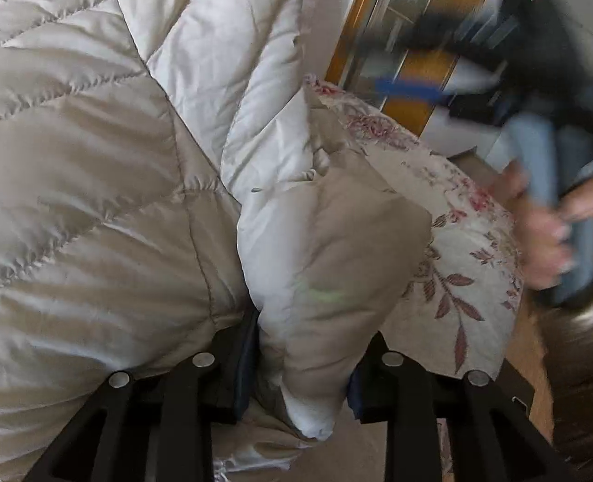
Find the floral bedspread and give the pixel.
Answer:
(455,257)

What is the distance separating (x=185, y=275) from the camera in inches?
3.78

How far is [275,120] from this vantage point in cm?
9.7

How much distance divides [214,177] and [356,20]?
2.517ft

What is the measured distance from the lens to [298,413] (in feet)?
0.25

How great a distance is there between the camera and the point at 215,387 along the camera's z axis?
0.07m

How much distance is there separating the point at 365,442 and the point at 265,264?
123 millimetres

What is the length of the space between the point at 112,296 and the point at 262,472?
3.90 inches

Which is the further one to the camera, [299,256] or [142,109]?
[142,109]

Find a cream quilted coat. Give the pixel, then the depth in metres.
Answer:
[69,192], 0.080 metres

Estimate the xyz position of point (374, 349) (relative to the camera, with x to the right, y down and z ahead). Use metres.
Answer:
(0.024, 0.034, 0.082)

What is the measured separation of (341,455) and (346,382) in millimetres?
85

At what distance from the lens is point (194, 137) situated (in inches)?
4.19

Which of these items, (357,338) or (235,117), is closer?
(357,338)

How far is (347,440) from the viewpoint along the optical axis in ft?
0.41

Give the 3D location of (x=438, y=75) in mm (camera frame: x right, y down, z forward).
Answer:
(747, -864, 1181)

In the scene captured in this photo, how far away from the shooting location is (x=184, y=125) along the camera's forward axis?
0.354 feet

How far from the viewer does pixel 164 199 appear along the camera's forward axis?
10.2cm
